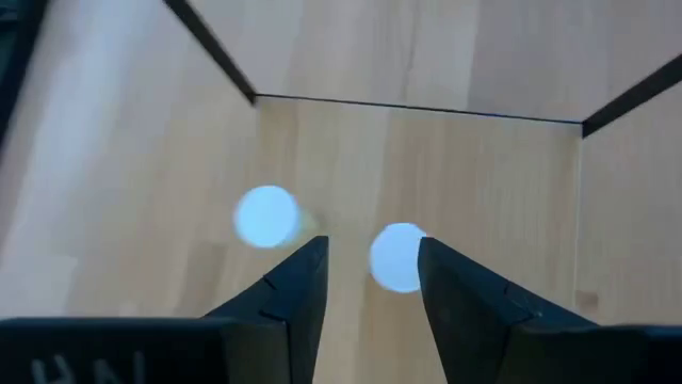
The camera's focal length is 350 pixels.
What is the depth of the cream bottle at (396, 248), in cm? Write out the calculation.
Actual size: about 2.7 cm
Opposite edges: (391, 290), (400, 223)
Apparent size = sqrt((400 - 391)^2 + (290 - 223)^2) = 68 px
Depth = focal length * actual size / apparent size = 350 * 2.7 / 68 = 13.9 cm
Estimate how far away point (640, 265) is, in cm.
22.0
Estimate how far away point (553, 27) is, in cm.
26.0
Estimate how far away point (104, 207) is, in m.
0.285
